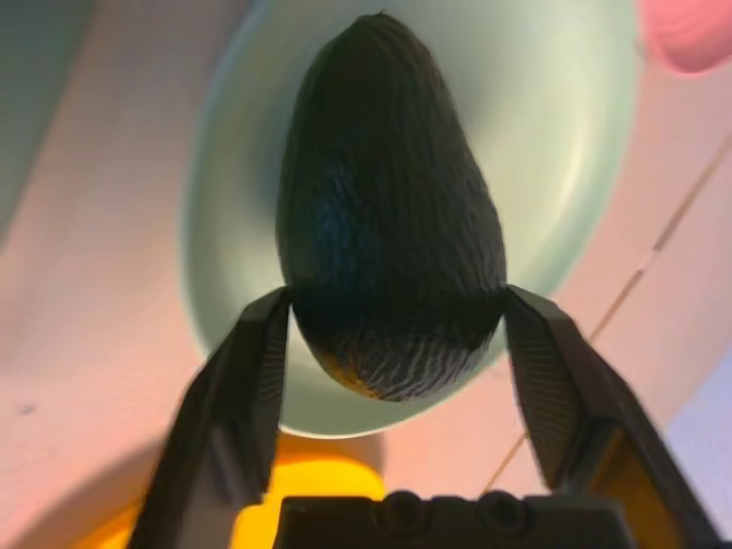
How far away from the viewer does the point at 84,384 sit?
A) 9.6 centimeters B) 14.7 centimeters
Answer:
B
does the camera sit more than 7 centimeters from the point at 183,111
A) Yes B) No
Answer:
A
what is distance of the point at 546,100 to the camera
A) 27.2 centimeters B) 19.3 centimeters
Answer:
B
what depth is the point at 687,422 at
A) 103.0 centimeters B) 61.9 centimeters
Answer:
B
